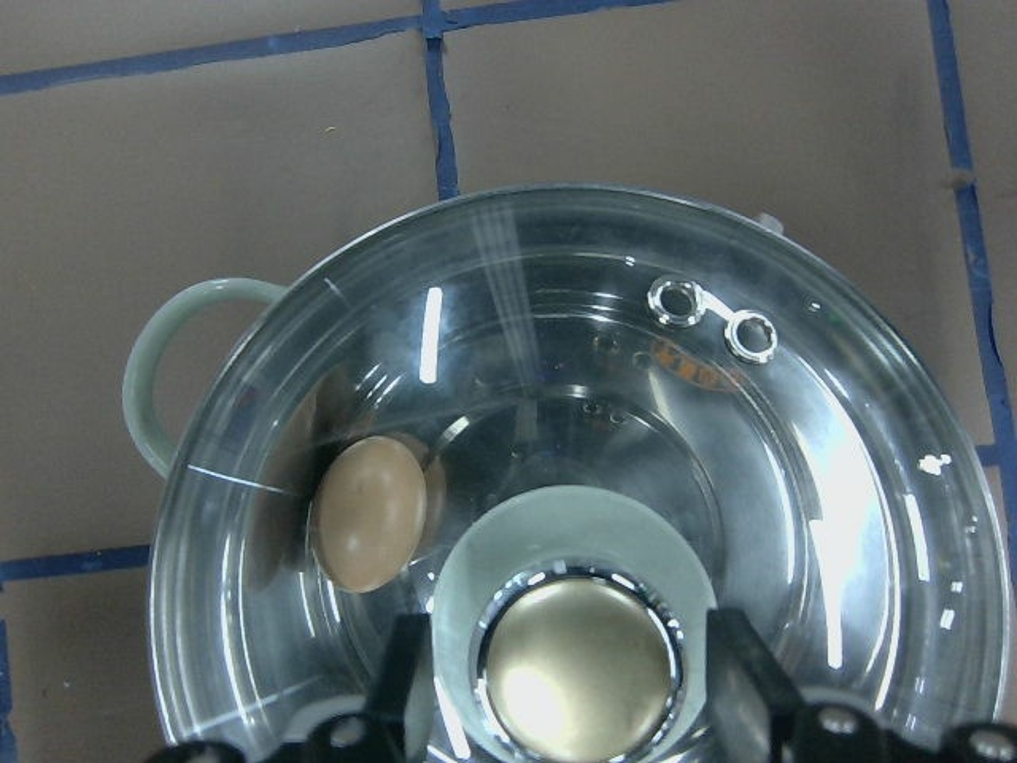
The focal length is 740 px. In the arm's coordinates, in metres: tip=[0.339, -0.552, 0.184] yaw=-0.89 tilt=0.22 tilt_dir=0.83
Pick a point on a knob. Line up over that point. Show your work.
Knob: pixel (580, 670)
Going straight down, the gripper lands at: (566, 647)
Offset right in the picture ≈ 0.003 m
Offset up in the picture ≈ -0.003 m
Picture right, in the arm's axes = (cos(yaw), sin(yaw)) = (cos(-0.89), sin(-0.89)) = (0.629, -0.777)
Picture up, in the arm's axes = (-sin(yaw), cos(yaw)) = (0.777, 0.629)
Move = offset right · picture right + offset up · picture up = 0.003 · (0.629, -0.777) + (-0.003) · (0.777, 0.629) = (0.000, -0.004) m
Goal = tip + move = (0.339, -0.552) + (0.000, -0.004) = (0.339, -0.556) m
Length of the move = √(0.000² + (-0.004)²) = 0.004 m
Lined up before moving (within 0.02 m)? 0.004 < 0.02, so yes
